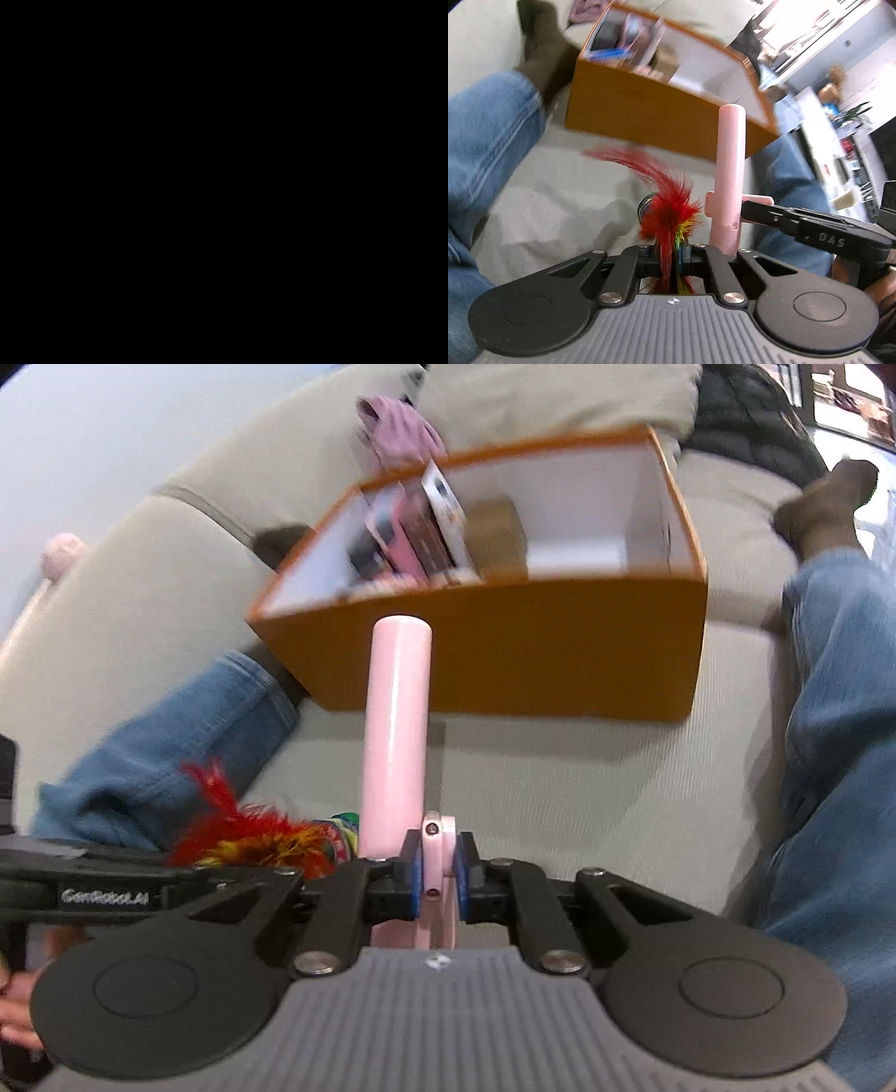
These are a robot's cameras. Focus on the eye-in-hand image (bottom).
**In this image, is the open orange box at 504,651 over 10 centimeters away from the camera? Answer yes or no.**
Yes

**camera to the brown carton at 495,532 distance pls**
Maybe 32.2 centimeters.

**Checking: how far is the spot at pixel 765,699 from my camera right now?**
The depth is 22.4 centimeters.

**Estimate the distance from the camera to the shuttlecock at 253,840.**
Depth: 16.5 centimeters.

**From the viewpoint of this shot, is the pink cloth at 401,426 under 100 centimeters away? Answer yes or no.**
Yes

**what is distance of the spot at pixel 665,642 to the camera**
19.0 centimeters.

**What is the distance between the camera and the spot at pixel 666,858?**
Approximately 20.0 centimeters.

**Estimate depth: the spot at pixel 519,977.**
Estimated at 5.5 centimeters.

